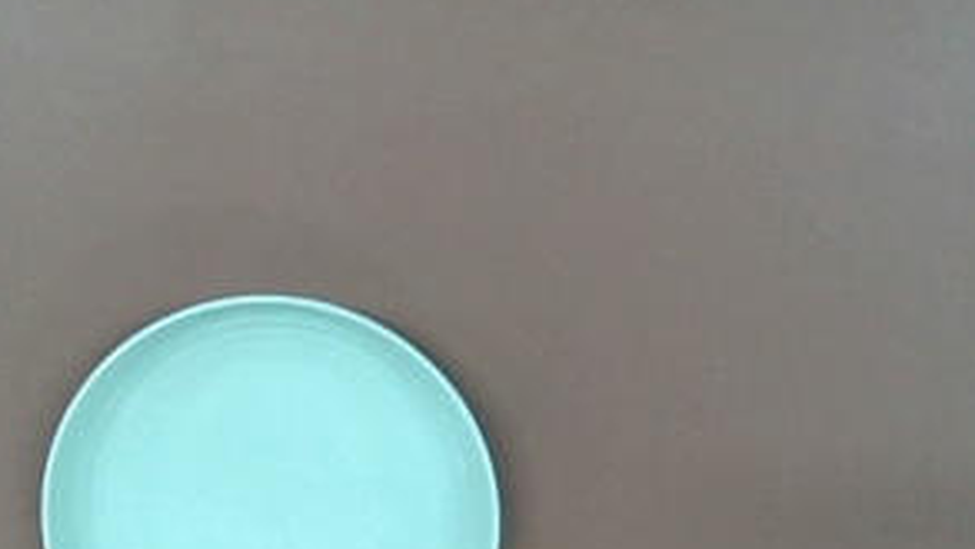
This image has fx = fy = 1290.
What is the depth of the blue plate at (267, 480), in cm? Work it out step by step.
True span ≈ 19.7 cm
Edges: (44, 517), (497, 517)
Apparent span = 497 - 44 = 453 px
Distance from the camera = focal length * true span / apparent span = 1290 * 19.7 / 453 = 56.1 cm
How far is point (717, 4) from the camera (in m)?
0.537
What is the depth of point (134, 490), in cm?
57.4
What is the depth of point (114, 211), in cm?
56.1
